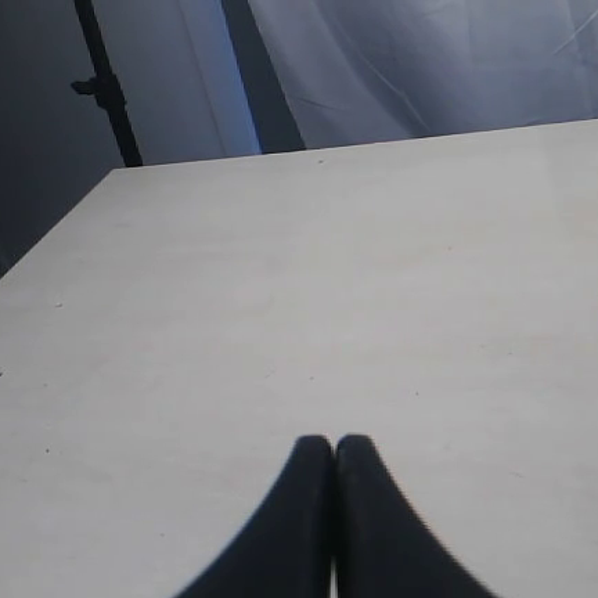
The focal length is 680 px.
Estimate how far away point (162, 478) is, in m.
0.359
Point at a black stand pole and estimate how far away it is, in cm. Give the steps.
Location: (104, 86)
Endpoints: (77, 93), (116, 80)
Apparent span = √((116 - 77)² + (93 - 80)²) = 41 px
Real span ≈ 4.7 cm
Depth = focal length × real span / apparent span = 680 × 4.7 / 41 = 78.0 cm
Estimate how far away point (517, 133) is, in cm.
63.9
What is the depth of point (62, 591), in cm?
31.3
